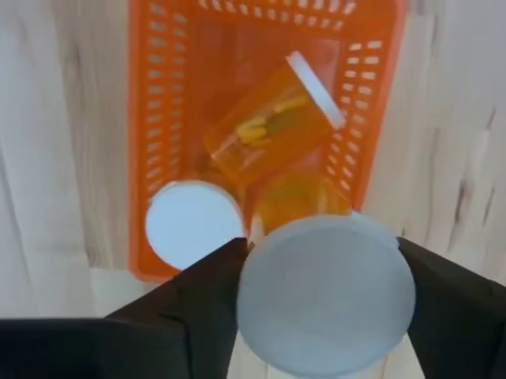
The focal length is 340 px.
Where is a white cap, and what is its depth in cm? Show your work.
Position in the image: (328, 290)
Edges: (238, 296), (414, 296)
Apparent size = 414 - 238 = 176 px
Actual size ≈ 4.4 cm
Distance = focal length × actual size / apparent size = 340 × 4.4 / 176 = 8.5 cm
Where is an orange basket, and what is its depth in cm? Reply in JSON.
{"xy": [211, 45], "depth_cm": 19.3}
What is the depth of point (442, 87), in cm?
20.7
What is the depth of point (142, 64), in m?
0.15
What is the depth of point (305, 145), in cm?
20.9
